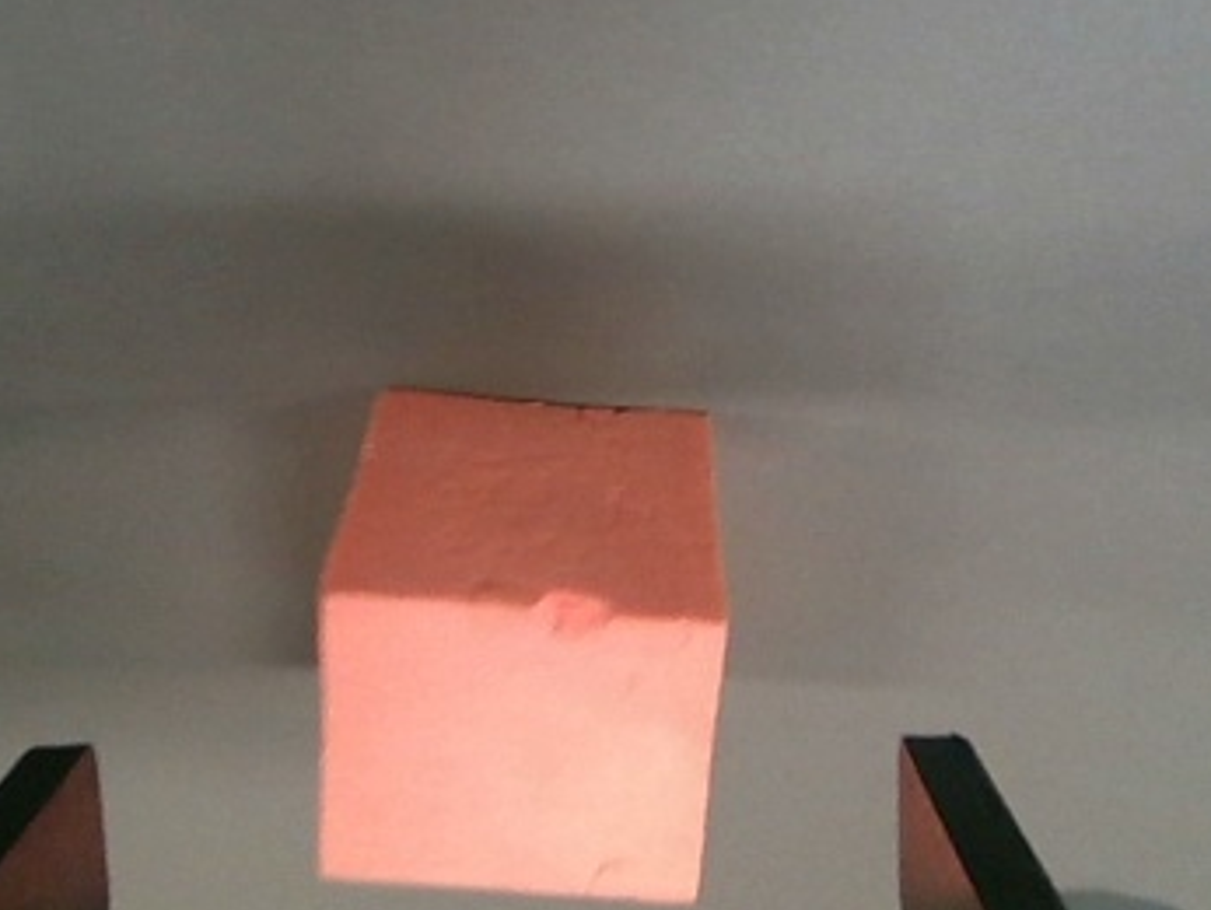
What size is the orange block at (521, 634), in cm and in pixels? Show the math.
Real span ≈ 8.0 cm
Opposite edges: (503, 887), (538, 405)
Span in pixels = √((538 - 503)² + (887 - 405)²) = 483 px
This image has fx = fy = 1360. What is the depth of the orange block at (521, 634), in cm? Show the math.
Depth = focal length × real span / span in pixels = 1360 × 8.0 / 483 = 22.5 cm
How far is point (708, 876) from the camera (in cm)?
29.8
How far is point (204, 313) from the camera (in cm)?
24.0
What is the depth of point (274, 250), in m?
0.234
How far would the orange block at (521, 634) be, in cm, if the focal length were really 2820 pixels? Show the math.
Depth = focal length × real span / span in pixels = 2820 × 8.0 / 483 = 46.7 cm
